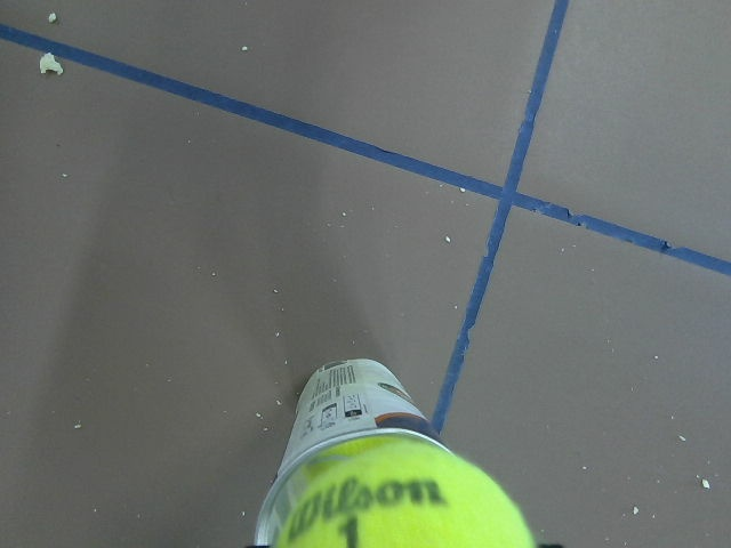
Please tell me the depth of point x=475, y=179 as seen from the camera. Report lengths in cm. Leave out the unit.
39.1
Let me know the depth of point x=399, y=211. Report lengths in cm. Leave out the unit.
38.7
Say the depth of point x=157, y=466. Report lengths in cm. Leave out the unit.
37.3
